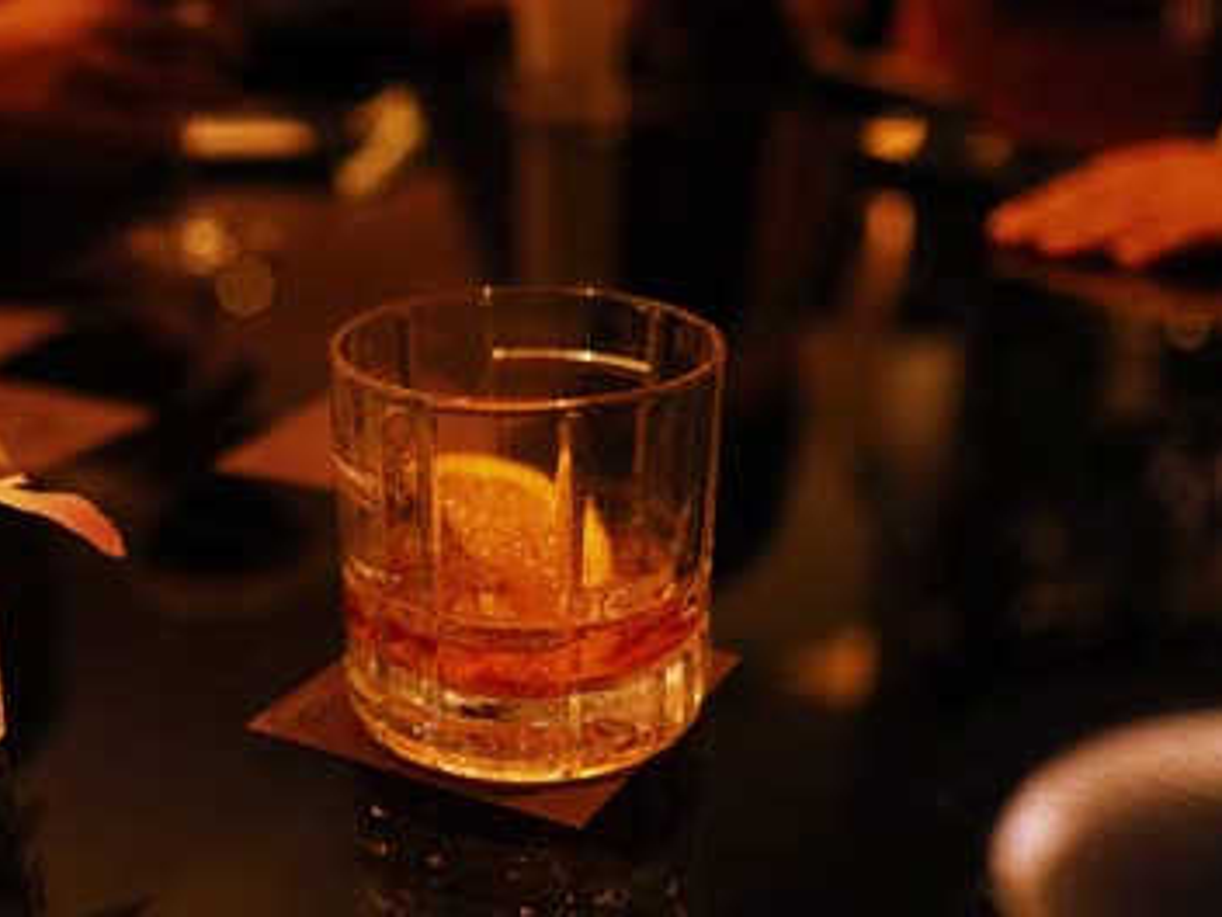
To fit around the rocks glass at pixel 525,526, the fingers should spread 7.9 centimetres.
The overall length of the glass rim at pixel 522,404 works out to 8.5 centimetres.
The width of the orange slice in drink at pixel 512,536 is 4.3 centimetres.
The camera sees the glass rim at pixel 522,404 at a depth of 54.7 centimetres.
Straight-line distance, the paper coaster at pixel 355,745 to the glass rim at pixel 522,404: 8.9 centimetres.
